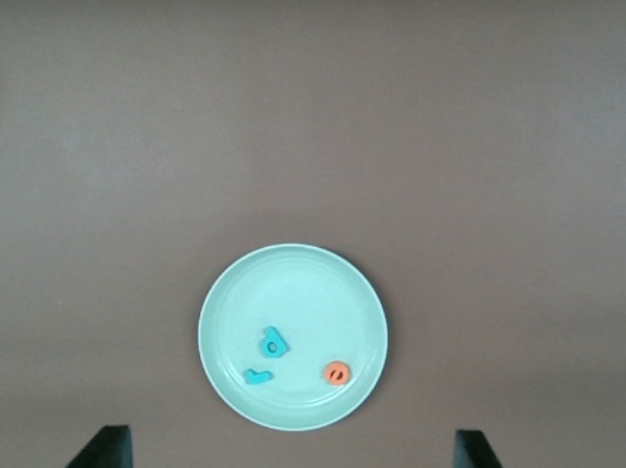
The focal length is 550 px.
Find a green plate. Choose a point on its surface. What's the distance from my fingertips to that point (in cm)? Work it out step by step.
Where the fingertips would meet: pixel (298, 441), depth ~ 16.4 cm
Green plate: pixel (291, 292), depth ~ 58.8 cm
Forward = object depth - fingertip depth = 58.8 - 16.4 = 42.4 cm
Right of the fingertips ~ -3.5 cm
Down from the fingertips ~ -0.5 cm
Total distance = sqrt(forward**2 + right**2 + down**2) = sqrt(42.4**2 + (-3.5)**2 + (-0.5)**2) = 42.5 cm
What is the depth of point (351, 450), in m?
0.601
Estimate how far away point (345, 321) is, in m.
0.586
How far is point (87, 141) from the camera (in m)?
0.599
